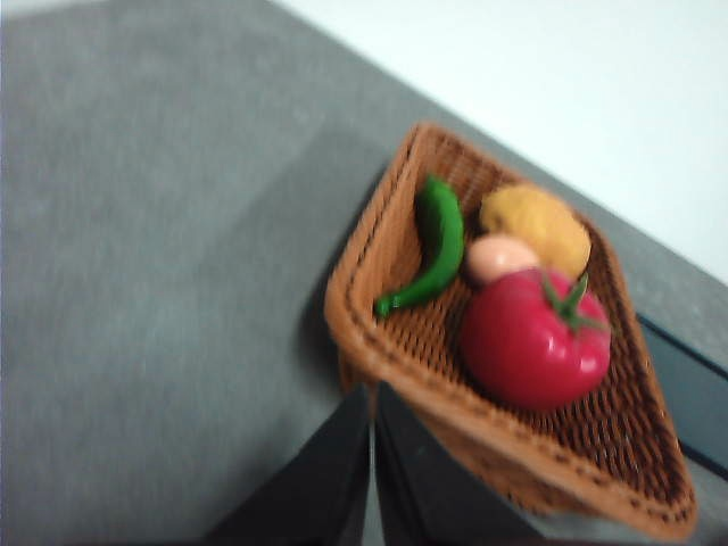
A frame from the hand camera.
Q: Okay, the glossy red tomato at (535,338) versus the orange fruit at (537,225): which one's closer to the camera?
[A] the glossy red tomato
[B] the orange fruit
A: A
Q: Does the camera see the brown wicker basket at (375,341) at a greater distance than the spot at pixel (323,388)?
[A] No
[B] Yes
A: A
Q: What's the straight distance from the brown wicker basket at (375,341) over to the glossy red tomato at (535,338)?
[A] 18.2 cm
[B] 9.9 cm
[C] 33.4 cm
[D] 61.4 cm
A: B
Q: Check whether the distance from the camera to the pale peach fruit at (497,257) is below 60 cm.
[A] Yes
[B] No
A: A
